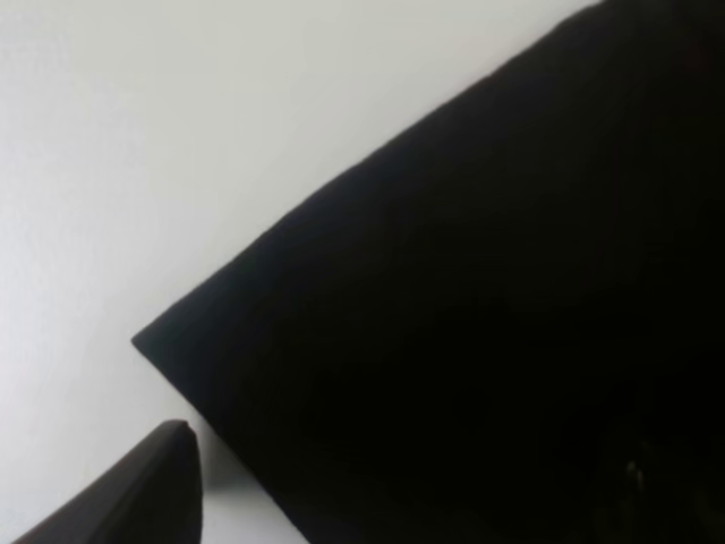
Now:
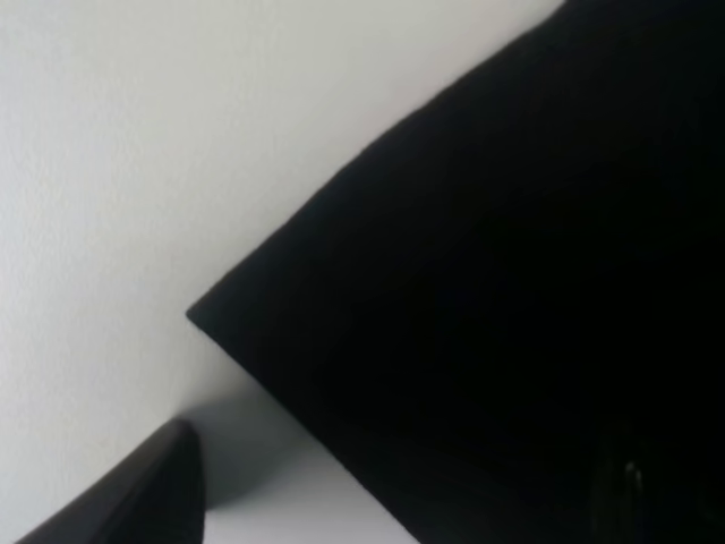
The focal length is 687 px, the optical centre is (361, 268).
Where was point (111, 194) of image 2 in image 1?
[178, 175]
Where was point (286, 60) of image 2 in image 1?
[345, 66]
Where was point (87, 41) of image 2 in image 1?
[174, 38]
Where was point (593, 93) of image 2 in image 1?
[618, 109]
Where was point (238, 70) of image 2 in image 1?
[303, 73]
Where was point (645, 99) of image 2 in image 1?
[664, 117]
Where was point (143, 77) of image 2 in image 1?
[219, 73]
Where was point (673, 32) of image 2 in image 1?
[690, 60]
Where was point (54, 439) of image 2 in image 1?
[95, 407]
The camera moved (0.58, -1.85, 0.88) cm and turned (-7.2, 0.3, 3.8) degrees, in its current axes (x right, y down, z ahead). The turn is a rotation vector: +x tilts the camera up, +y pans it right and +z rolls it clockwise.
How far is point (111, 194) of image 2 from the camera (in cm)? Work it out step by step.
In image 1: (178, 175)
Lens distortion: small
Corrected for the turn = (178, 175) rotated by (7.2, -0.3, -3.8) degrees = (161, 98)
Shift in y = 98 − 194 = -96 px
Pixels from centre = 98 − 268 = -170 px
Depth = (focal length × move down − pixels from centre × move ahead) ÷ shift = (687 × (-1.85) − (-170) × 0.88) ÷ (-96) = (-1270.95 − (-149.6)) ÷ (-96) = -1121.35 ÷ (-96) = 11.7 cm
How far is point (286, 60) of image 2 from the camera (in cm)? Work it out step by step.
In image 1: (345, 66)
Lens distortion: small
Corrected for the turn = (345, 66) rotated by (7.2, -0.3, -3.8) degrees = (324, -30)
Shift in y = -30 − 60 = -90 px
Pixels from centre = -30 − 268 = -298 px
Depth = (focal length × move down − pixels from centre × move ahead) ÷ shift = (687 × (-1.85) − (-298) × 0.88) ÷ (-90) = (-1270.95 − (-262.24)) ÷ (-90) = -1008.71 ÷ (-90) = 11.2 cm
